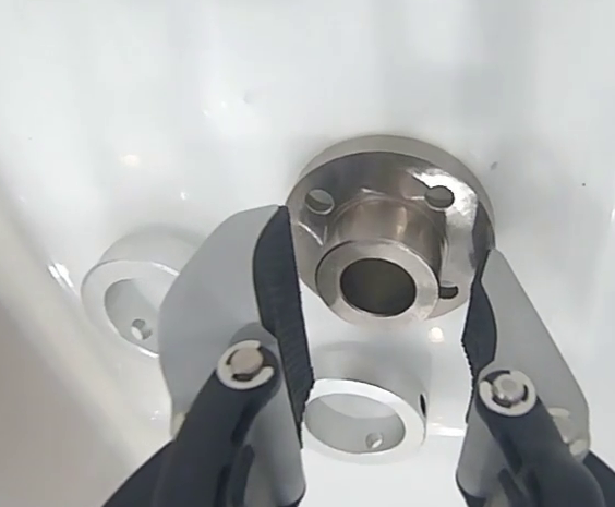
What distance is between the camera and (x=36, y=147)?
15.4 cm

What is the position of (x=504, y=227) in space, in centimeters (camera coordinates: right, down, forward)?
(5.2, -0.7, 13.4)

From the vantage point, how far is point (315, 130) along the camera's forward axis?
0.130 metres

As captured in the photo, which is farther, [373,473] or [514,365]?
[373,473]

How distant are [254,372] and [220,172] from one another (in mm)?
73

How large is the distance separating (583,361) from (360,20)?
12.3 centimetres

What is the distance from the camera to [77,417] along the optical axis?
22.9 cm

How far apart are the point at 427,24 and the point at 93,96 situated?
0.086 m

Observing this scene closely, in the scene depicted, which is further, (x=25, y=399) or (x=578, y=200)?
(x=25, y=399)

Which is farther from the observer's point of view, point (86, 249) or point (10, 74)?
point (86, 249)

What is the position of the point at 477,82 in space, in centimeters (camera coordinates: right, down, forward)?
(3.8, -3.8, 11.3)

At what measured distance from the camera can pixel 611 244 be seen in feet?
0.424

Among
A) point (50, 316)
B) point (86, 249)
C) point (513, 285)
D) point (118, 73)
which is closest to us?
point (513, 285)

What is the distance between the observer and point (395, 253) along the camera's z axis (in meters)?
0.120

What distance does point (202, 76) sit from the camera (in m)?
0.128

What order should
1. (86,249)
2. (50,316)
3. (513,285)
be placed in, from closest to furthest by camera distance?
(513,285)
(86,249)
(50,316)

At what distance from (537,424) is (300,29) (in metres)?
0.093

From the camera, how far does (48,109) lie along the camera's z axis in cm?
14.5

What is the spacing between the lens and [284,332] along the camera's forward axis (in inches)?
4.00

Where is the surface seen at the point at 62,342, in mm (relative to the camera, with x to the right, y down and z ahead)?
(-94, 34, 210)

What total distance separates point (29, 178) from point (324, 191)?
3.63 inches

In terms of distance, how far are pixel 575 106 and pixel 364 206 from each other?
0.053 metres

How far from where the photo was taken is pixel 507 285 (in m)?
0.112
